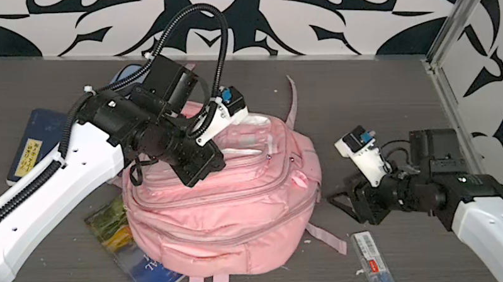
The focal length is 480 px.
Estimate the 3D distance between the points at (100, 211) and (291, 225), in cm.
37.6
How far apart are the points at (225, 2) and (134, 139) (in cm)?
69.6
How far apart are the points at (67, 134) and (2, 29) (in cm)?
80.5
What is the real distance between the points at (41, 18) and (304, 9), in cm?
66.2
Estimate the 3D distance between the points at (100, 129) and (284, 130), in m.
0.589
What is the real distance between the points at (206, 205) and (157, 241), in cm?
9.7
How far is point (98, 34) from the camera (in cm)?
123.6
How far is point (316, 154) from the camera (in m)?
0.972
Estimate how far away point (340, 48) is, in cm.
127.7
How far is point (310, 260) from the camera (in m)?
0.906
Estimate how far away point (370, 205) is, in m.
0.745
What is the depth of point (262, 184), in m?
0.765
